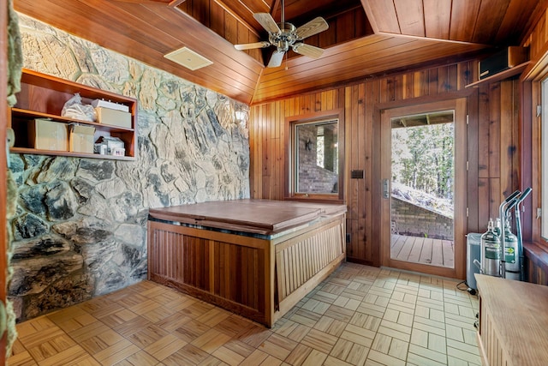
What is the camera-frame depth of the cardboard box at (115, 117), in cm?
250.0
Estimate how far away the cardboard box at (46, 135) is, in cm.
209.2
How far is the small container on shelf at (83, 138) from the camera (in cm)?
226.6
